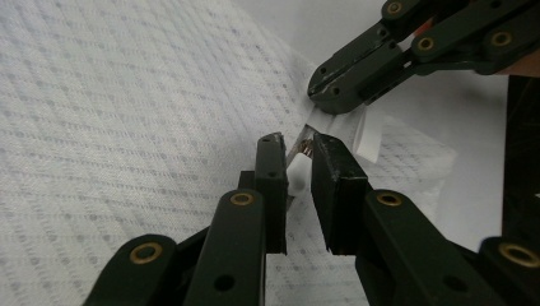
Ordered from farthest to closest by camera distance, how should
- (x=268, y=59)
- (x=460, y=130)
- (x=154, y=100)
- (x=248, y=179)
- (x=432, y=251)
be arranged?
1. (x=460, y=130)
2. (x=268, y=59)
3. (x=154, y=100)
4. (x=248, y=179)
5. (x=432, y=251)

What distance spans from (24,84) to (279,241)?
0.098 metres

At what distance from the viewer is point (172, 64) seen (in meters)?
0.114

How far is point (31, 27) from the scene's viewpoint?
0.320 ft

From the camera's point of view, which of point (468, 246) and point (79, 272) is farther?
point (468, 246)

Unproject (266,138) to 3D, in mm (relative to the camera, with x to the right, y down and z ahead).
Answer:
(-1, -5, 94)

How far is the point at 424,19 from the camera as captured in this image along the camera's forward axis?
118 mm

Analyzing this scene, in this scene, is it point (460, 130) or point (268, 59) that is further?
point (460, 130)

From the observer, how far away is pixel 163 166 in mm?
101

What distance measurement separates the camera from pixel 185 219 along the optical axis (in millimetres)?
98

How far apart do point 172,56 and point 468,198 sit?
17.5 cm

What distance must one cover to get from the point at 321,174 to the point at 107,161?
7.2 centimetres

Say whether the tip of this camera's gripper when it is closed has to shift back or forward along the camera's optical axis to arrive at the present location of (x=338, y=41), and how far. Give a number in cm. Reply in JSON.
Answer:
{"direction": "forward", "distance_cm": 4.6}

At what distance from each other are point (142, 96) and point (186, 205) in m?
0.045

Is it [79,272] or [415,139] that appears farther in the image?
[415,139]

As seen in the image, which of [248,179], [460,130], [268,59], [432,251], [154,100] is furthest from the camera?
[460,130]

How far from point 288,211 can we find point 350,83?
5.7cm

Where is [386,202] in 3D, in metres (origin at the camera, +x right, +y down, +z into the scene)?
(0.029, 0.012, 0.068)

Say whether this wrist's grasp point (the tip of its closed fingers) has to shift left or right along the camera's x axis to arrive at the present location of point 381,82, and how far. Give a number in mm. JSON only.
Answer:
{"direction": "right", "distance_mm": 36}

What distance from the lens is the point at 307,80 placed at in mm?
138

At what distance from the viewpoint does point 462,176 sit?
0.163 m

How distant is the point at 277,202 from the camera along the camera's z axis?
74mm

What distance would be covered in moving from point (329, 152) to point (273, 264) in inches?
1.98

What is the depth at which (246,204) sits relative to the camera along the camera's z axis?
0.067 metres

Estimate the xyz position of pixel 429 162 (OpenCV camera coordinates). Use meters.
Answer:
(0.085, 0.005, 0.147)

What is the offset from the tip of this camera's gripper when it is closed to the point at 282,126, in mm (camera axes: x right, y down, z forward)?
(-4, -14, 13)

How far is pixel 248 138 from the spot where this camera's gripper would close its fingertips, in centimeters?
2.1
